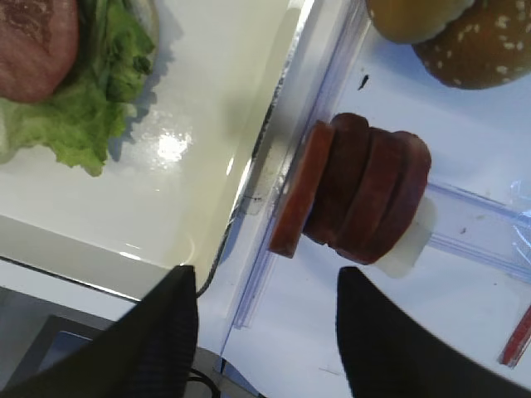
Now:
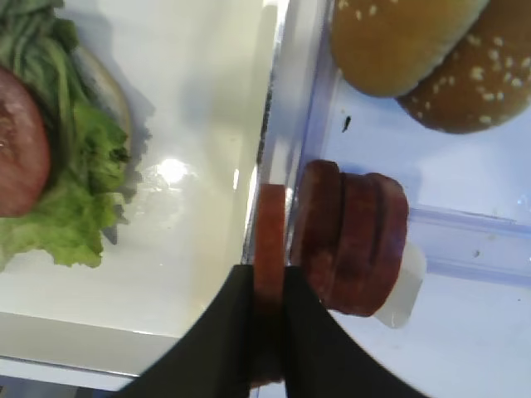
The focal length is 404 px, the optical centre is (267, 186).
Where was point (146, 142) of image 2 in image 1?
[168, 64]
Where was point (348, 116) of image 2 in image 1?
[367, 75]
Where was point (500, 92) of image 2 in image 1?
[521, 42]
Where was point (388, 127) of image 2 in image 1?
[402, 93]
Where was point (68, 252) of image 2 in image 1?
[72, 153]
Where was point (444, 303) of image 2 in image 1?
[422, 277]
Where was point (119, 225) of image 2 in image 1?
[124, 144]
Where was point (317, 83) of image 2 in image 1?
[342, 37]
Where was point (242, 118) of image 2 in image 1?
[265, 58]
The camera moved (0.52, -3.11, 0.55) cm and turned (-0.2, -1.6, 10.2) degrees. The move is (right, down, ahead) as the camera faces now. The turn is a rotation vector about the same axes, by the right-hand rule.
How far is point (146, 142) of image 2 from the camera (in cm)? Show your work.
In image 1: (168, 64)
Lens distortion: small
Corrected for the turn = (168, 64) rotated by (0.2, 1.6, -10.2) degrees = (160, 82)
Parallax in y = 82 - 142 = -60 px
Pixels from centre = 82 - 186 = -104 px
Depth = (focal length * move down - pixels from centre * move ahead) / parallax = (404 * (-3.11) - (-104) * 0.55) / (-60) = (-1256.44 - (-57.2)) / (-60) = -1199.24 / (-60) = 20.0 cm
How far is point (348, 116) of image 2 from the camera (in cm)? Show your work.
In image 1: (367, 75)
Lens distortion: small
Corrected for the turn = (367, 75) rotated by (0.2, 1.6, -10.2) degrees = (358, 56)
Parallax in y = 56 - 116 = -60 px
Pixels from centre = 56 - 186 = -130 px
Depth = (focal length * move down - pixels from centre * move ahead) / parallax = (404 * (-3.11) - (-130) * 0.55) / (-60) = (-1256.44 - (-71.5)) / (-60) = -1184.94 / (-60) = 19.7 cm
